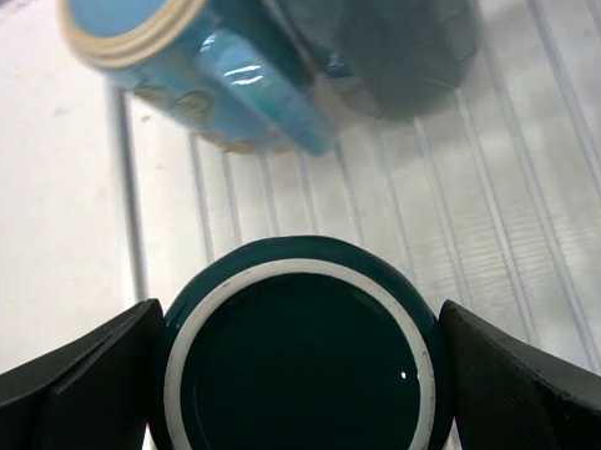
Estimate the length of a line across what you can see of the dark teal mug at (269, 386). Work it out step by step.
Physical size ≈ 7.6 cm
Edge pixels: (153, 386), (449, 386)
Size in pixels = 449 - 153 = 296 px
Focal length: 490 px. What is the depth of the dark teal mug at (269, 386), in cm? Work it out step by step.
Depth = focal length · physical size / size in pixels = 490 · 7.6 / 296 = 12.6 cm
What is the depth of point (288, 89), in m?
0.20
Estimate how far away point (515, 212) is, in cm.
27.5
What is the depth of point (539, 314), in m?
0.26
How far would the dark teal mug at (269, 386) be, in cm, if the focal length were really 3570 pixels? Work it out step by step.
Depth = focal length · physical size / size in pixels = 3570 · 7.6 / 296 = 91.7 cm
